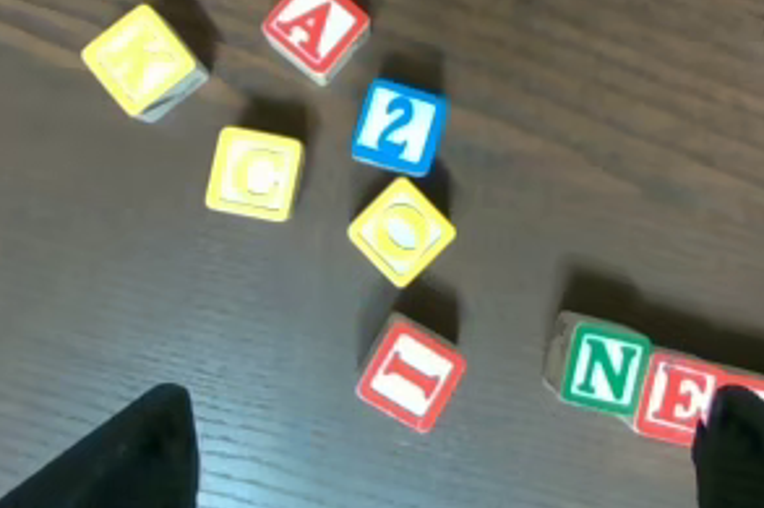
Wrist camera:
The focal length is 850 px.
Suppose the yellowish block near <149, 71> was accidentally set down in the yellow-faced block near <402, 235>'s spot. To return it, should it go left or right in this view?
left
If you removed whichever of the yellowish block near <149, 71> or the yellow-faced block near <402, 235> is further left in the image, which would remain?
the yellow-faced block
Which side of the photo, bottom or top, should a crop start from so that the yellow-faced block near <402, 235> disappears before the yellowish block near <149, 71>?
bottom
